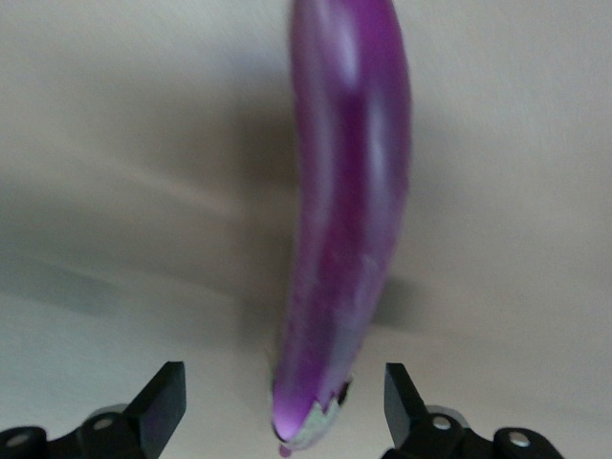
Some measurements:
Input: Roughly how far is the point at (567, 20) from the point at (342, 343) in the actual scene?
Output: 16.0 centimetres
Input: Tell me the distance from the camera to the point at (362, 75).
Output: 11.7 centimetres
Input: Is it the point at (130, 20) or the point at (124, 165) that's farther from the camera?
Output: The point at (124, 165)
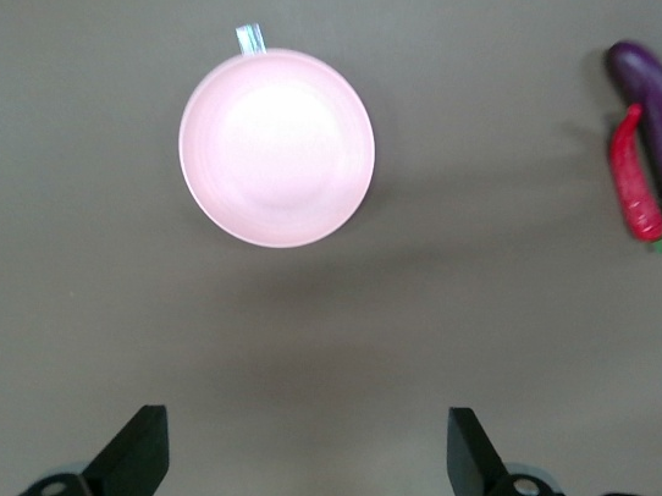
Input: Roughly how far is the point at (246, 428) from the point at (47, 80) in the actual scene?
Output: 45.8 centimetres
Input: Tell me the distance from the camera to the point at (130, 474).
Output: 12.6 centimetres
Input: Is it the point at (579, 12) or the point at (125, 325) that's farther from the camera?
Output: The point at (125, 325)
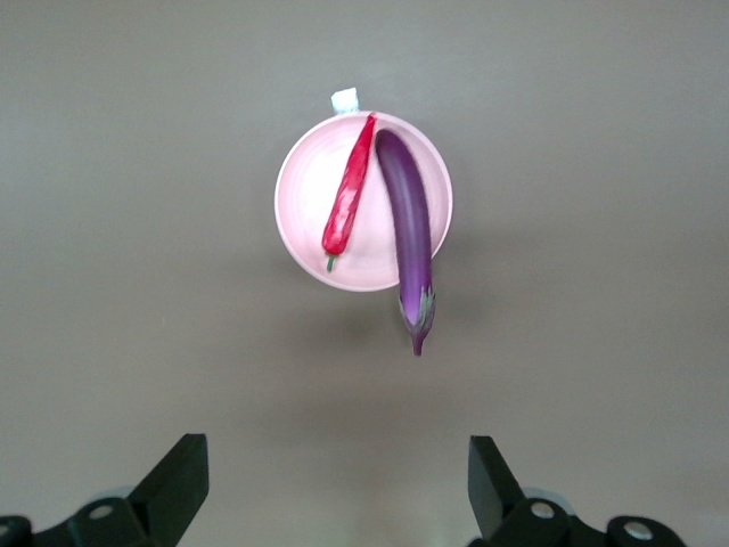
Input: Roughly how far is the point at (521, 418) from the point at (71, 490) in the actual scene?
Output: 64.2 centimetres
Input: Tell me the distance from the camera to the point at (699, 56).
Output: 47.2 centimetres
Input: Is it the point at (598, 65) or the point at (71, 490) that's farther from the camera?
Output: The point at (71, 490)
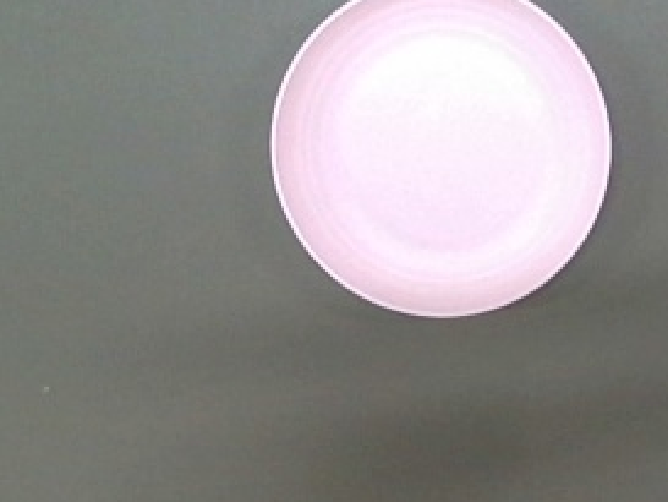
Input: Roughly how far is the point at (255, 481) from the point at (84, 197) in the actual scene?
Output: 20.9 centimetres
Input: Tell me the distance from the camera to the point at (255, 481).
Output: 62.9 centimetres
